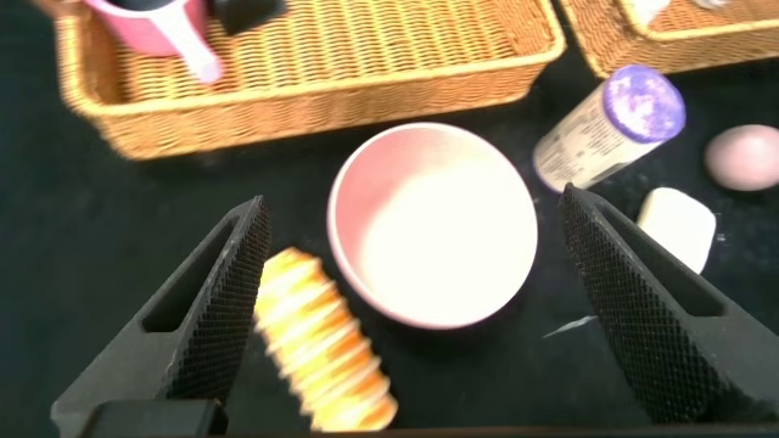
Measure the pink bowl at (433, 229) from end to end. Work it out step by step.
Actual size ~ 15.0 cm
Endpoints: (356, 150), (507, 301)
Size in the image = sqrt((507 - 356)**2 + (301 - 150)**2) = 214 px
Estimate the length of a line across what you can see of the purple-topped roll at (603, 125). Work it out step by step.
Actual size ~ 6.0 cm
Endpoints: (587, 97), (626, 163)
Size in the image = sqrt((626 - 587)**2 + (163 - 97)**2) = 77 px
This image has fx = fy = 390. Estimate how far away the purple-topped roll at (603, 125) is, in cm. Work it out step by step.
Distance from the camera = focal length * actual size / size in the image = 390 * 6.0 / 77 = 30.4 cm
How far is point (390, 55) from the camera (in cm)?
39.4
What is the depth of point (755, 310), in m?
0.37
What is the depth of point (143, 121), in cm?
28.5
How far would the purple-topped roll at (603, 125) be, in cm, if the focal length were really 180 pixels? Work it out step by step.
Distance from the camera = focal length * actual size / size in the image = 180 * 6.0 / 77 = 14.0 cm
